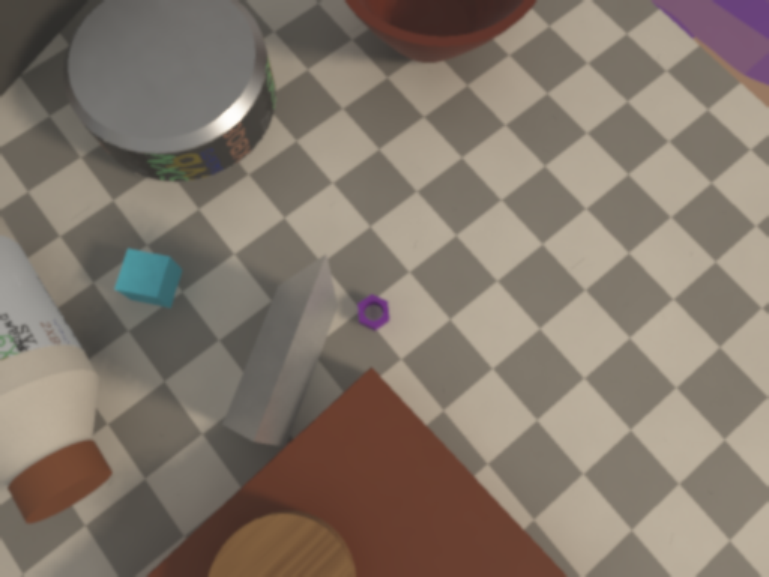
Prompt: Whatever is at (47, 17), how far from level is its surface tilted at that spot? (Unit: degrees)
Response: 90 deg.

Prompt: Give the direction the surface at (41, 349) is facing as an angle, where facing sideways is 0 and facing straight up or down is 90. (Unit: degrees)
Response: 37 deg.

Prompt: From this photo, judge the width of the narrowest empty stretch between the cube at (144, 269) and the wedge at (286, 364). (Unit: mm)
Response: 40 millimeters.

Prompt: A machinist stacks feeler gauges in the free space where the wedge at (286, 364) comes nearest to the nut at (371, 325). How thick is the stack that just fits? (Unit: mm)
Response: 9 millimeters.

